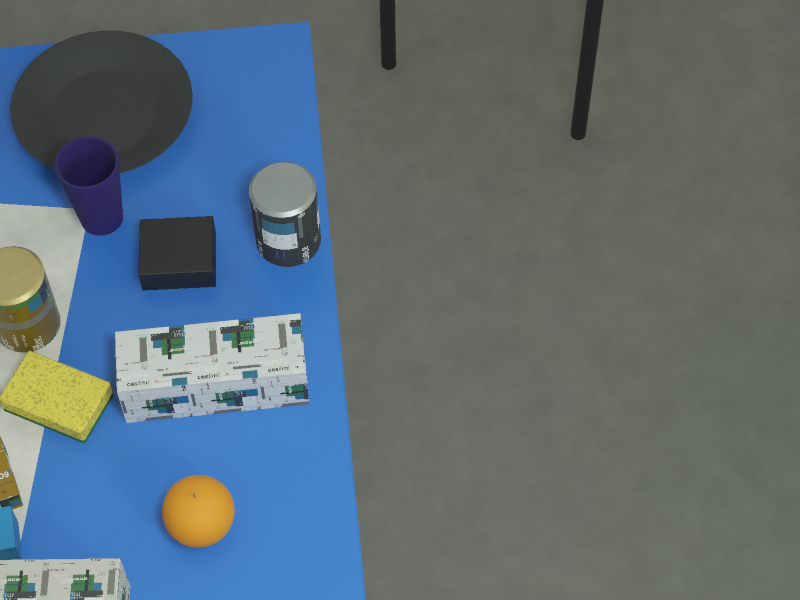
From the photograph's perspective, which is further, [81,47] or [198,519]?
[81,47]

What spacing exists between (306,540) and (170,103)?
0.58 m

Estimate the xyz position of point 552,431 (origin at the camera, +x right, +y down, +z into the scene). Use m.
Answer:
(0.250, 0.216, 2.935)

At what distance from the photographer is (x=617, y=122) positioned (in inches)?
128.11

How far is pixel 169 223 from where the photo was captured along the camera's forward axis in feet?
6.62

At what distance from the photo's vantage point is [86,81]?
7.090 ft

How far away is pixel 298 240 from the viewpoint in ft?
6.50

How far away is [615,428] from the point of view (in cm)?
293.6

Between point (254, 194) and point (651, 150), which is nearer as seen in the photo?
point (254, 194)

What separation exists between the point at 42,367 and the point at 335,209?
1.28 meters

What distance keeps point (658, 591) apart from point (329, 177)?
948 mm

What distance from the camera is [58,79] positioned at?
2.16 m

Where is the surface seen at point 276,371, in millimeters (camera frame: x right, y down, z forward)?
(-129, 75, 1875)

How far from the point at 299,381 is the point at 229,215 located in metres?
0.27

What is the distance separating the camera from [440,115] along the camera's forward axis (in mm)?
3266

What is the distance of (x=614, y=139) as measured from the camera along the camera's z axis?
127.34 inches

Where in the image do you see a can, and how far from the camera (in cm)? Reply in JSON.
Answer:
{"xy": [25, 302], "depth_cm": 188.8}

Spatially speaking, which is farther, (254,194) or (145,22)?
(145,22)
